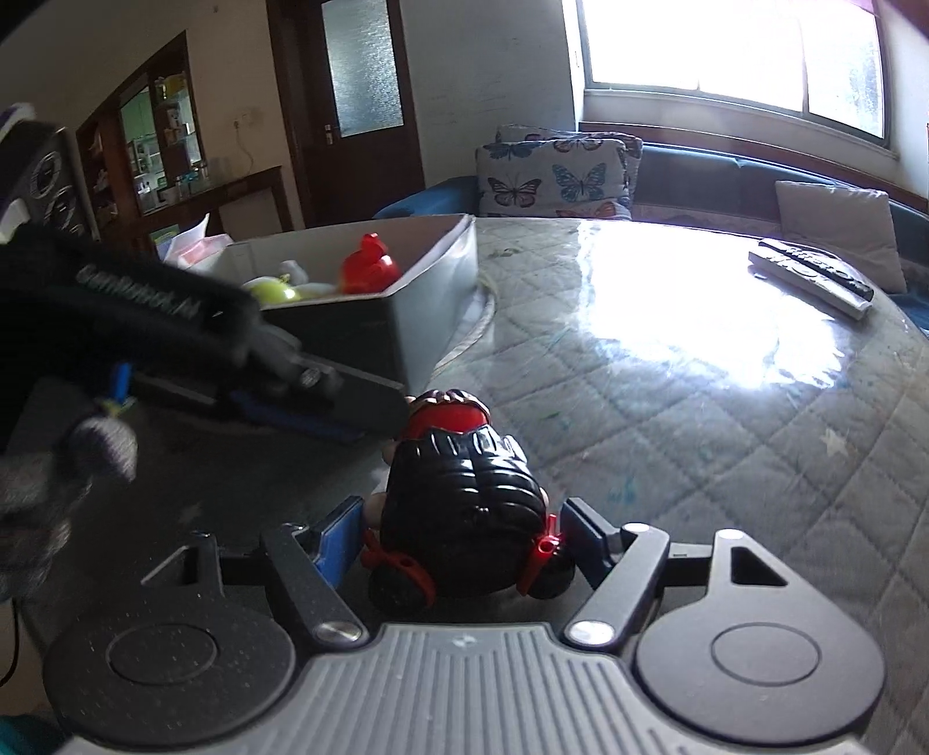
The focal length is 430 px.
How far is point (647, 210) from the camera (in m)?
1.557
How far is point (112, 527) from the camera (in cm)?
21.9
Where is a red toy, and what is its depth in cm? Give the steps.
Pixel: (369, 271)
Endpoints: (340, 288), (387, 252)
Size in pixels = √((387 - 340)² + (288 - 252)²) = 59 px
True size ≈ 4.4 cm
Depth = focal length × true size / size in pixels = 430 × 4.4 / 59 = 32.1 cm
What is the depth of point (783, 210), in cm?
127.5
